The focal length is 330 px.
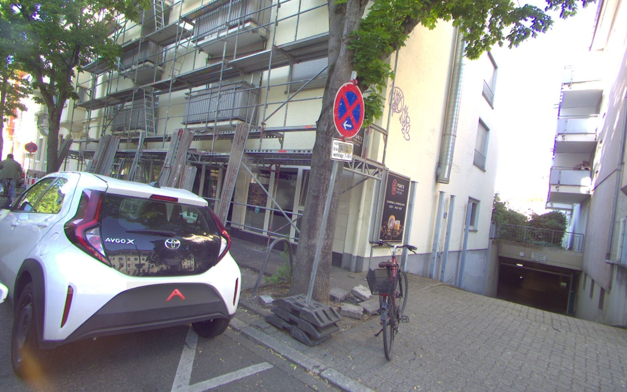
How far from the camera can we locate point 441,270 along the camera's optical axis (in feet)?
37.5

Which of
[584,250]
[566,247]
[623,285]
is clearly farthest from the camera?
[566,247]

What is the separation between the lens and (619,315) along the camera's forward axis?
901cm

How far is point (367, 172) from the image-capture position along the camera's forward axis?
23.7ft

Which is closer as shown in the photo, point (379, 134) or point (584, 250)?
point (379, 134)

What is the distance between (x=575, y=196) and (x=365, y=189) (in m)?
17.6

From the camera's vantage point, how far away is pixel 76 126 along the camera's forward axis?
2100 centimetres

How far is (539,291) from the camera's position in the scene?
26.6 m

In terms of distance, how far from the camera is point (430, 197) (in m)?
9.96

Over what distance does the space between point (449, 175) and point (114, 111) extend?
15009mm

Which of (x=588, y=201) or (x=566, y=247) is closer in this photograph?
(x=588, y=201)

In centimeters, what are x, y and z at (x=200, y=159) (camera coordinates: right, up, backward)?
(-364, 111, -1069)

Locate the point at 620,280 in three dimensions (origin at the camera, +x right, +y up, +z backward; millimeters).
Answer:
(8920, -2357, -9413)

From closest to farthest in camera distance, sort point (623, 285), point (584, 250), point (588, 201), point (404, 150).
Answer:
point (404, 150) < point (623, 285) < point (584, 250) < point (588, 201)

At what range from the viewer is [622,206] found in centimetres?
1044

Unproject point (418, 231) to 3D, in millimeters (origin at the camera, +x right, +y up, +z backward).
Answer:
(3083, -985, -9554)

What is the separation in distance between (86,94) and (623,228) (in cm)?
2734

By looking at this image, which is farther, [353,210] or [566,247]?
[566,247]

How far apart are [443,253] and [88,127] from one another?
70.5ft

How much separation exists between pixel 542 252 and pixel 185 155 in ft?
64.2

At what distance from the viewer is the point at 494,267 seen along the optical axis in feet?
60.2

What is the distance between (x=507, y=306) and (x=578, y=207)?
9.92 meters

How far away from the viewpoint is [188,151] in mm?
9005
